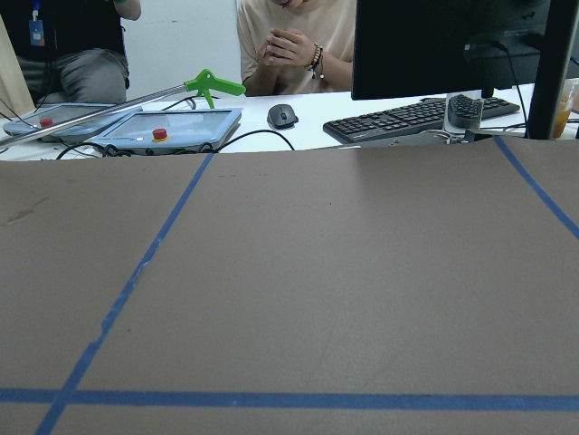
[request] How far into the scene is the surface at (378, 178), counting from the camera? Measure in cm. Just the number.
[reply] 50.6
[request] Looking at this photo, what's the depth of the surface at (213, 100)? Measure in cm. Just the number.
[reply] 117.9
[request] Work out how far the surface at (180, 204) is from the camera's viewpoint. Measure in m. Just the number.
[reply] 0.486
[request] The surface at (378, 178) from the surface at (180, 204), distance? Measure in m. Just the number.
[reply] 0.237
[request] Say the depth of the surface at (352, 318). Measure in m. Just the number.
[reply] 0.312
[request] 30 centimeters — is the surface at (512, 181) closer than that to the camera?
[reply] no
